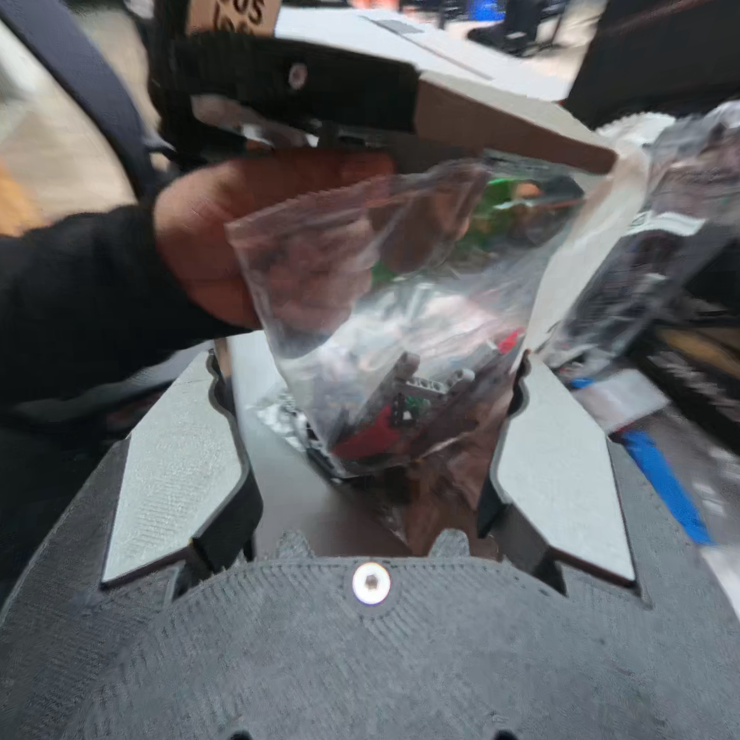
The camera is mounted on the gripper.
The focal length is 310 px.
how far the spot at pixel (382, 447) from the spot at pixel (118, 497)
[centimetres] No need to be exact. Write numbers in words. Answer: eleven centimetres
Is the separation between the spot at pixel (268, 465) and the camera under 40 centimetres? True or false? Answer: true
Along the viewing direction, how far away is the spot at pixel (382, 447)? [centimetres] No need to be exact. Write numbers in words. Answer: sixteen centimetres
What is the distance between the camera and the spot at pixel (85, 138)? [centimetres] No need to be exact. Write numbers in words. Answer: two hundred thirty-four centimetres
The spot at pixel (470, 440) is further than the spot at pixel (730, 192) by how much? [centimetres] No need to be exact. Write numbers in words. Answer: fourteen centimetres
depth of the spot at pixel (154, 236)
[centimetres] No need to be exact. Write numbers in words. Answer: fourteen centimetres
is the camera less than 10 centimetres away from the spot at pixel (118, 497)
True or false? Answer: true
